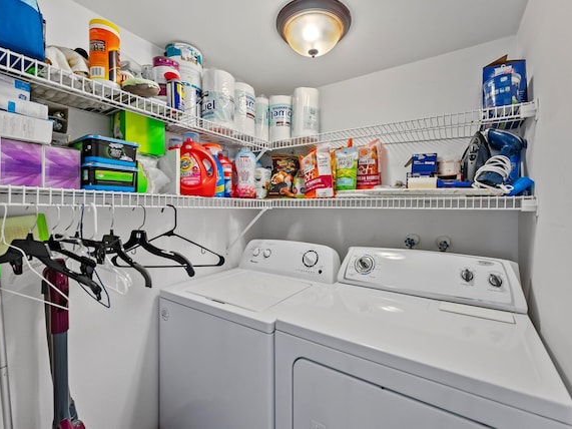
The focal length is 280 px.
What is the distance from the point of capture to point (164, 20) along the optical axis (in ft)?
4.38

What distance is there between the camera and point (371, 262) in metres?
1.50

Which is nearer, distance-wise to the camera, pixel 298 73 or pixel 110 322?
pixel 110 322

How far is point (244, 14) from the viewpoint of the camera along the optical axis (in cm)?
128

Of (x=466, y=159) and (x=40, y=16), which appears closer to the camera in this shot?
(x=40, y=16)

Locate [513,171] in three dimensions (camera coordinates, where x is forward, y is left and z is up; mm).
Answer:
(1172, -977, 183)

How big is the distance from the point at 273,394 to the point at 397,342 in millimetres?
517

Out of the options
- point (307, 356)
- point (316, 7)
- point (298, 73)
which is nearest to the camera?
point (307, 356)

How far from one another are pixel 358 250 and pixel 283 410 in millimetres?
879

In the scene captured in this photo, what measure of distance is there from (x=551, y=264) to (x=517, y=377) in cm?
42

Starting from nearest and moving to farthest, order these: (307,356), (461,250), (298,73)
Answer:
(307,356) → (461,250) → (298,73)

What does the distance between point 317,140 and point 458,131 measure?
0.79 m

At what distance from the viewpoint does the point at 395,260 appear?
4.75ft

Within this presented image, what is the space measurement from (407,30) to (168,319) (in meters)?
1.89

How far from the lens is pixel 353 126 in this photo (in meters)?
1.85

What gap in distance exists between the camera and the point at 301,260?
66.9 inches

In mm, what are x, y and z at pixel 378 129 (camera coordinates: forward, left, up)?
(1704, -570, 521)

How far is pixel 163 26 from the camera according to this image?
1.38 meters

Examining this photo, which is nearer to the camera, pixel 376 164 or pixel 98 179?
pixel 98 179

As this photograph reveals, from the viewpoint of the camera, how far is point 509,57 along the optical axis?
143 centimetres

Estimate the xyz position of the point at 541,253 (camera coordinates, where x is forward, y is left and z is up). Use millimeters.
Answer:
(1003, -942, -142)

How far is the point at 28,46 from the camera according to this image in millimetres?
833

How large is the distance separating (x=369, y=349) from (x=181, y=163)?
3.66ft
